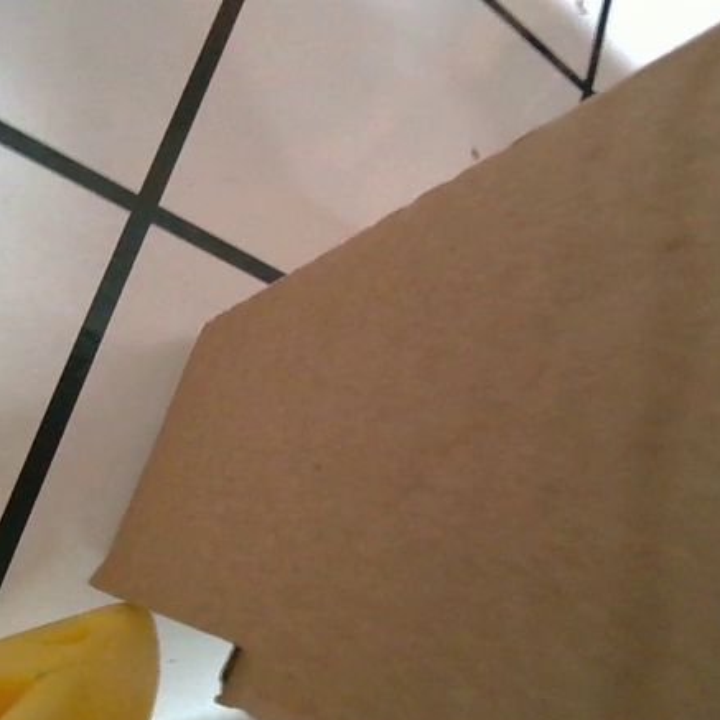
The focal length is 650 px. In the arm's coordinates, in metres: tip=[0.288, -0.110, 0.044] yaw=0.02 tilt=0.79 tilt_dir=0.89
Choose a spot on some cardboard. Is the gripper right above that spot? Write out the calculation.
Cardboard: pixel (401, 509)
Spot straight below the gripper: (247, 599)
Error right in the picture ~ -0.016 m (measured in the arm's xy plane; from this camera angle, the point appears right of the landing spot)
Error up in the picture ~ 0.020 m
Picture right, in the arm's axes = (cos(yaw), sin(yaw)) = (cos(0.02), sin(0.02)) = (1.000, 0.020)
Picture up, in the arm's axes = (-sin(yaw), cos(yaw)) = (-0.020, 1.000)
Move = error right * picture right + error up * picture up = -0.016 * (1.000, 0.020) + 0.020 * (-0.020, 1.000) = (-0.016, 0.020) m
Goal = tip + move = (0.288, -0.110) + (-0.016, 0.020) = (0.272, -0.090) m
Distance to move = sqrt((-0.016)**2 + 0.020**2) = 0.026 m
Lined up (within 0.02 m)? 0.026 >= 0.02, so no
